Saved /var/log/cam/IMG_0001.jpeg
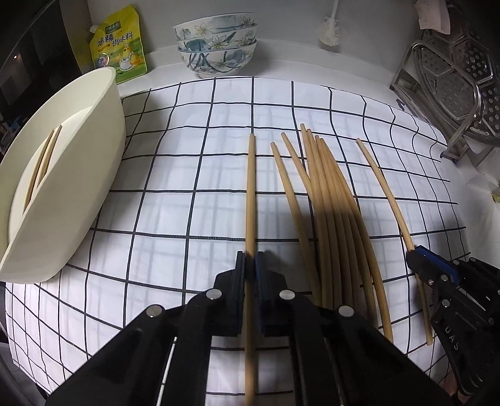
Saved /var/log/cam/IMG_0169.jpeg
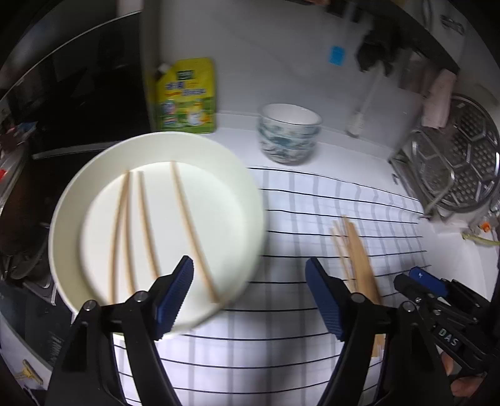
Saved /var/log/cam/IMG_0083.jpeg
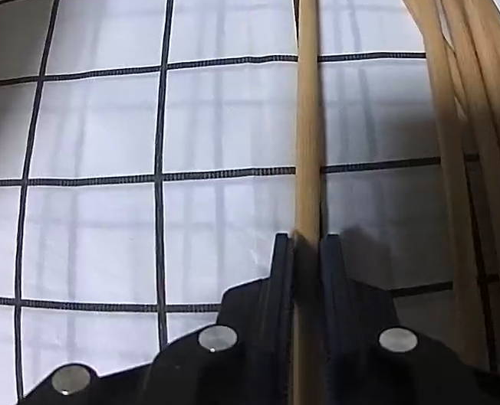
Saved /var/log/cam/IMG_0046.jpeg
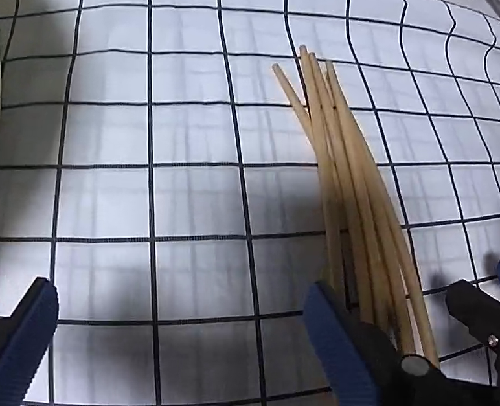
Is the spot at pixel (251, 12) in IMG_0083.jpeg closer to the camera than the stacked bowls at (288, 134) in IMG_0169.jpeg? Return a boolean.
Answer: True
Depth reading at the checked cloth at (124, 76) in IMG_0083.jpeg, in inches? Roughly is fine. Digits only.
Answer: 6
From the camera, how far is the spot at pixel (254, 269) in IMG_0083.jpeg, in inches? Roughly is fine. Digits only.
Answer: 5
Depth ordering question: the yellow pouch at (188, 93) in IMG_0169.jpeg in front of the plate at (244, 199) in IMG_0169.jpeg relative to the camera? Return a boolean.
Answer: False
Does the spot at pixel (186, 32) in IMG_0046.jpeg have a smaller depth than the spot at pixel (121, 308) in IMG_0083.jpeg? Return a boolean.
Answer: False
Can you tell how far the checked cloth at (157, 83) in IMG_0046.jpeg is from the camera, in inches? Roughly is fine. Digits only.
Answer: 9
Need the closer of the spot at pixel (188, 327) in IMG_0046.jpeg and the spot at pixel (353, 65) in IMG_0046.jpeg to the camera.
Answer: spot at pixel (188, 327) in IMG_0046.jpeg
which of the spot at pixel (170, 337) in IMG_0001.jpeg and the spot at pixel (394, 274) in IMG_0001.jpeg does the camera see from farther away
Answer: spot at pixel (394, 274) in IMG_0001.jpeg
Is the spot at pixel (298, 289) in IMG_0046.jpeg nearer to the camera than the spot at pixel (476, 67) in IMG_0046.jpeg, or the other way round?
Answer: spot at pixel (298, 289) in IMG_0046.jpeg
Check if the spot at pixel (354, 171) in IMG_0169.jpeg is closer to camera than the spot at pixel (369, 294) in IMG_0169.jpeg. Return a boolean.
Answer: False
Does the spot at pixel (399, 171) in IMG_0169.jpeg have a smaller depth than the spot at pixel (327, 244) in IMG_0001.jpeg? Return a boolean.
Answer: False
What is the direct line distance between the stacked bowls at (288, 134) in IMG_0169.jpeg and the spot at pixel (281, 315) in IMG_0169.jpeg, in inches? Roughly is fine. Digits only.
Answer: 11
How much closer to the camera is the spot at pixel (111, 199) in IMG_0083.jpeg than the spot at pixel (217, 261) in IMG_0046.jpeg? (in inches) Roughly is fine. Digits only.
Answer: 2
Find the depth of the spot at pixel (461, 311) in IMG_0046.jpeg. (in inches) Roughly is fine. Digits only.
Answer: 7
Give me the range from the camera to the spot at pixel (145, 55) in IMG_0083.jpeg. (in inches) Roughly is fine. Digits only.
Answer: 6
